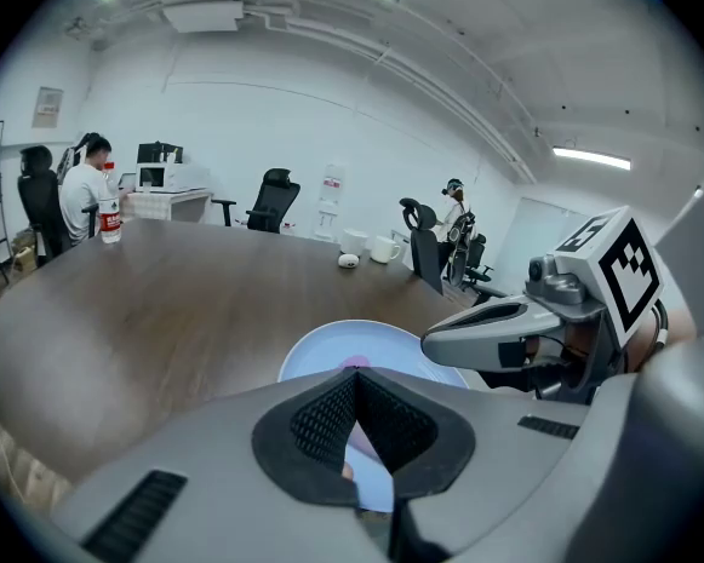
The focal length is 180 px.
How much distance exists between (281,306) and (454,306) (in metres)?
0.523

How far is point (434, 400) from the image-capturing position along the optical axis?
0.059 meters

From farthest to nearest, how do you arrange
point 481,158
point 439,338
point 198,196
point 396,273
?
point 481,158
point 198,196
point 396,273
point 439,338

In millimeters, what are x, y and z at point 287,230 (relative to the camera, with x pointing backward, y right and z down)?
(-2322, -855, -679)

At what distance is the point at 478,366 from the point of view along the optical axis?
3.93 inches

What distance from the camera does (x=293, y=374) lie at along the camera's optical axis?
0.673 ft

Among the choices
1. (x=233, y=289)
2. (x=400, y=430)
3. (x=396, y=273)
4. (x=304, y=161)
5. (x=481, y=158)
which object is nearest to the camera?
(x=400, y=430)

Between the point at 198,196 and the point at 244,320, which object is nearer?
the point at 244,320

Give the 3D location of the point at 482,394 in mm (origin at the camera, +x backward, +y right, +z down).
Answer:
(-56, 51, 45)

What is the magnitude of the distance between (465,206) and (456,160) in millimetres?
1635

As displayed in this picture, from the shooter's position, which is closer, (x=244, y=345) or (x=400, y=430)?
(x=400, y=430)

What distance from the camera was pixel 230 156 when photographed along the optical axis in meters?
1.893

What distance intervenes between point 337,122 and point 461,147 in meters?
2.436

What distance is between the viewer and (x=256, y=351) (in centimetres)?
22.6

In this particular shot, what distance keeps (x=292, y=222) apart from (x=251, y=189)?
73.0 centimetres

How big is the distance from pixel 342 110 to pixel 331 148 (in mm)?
607

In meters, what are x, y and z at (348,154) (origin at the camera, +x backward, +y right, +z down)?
(-2.309, -0.055, -1.820)

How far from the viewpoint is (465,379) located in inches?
10.55

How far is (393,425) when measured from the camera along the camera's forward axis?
70 mm

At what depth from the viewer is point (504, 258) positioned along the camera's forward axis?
3.971 m

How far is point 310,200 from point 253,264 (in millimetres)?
2264

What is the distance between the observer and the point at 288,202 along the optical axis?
1602 millimetres

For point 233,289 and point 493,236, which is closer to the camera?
point 233,289
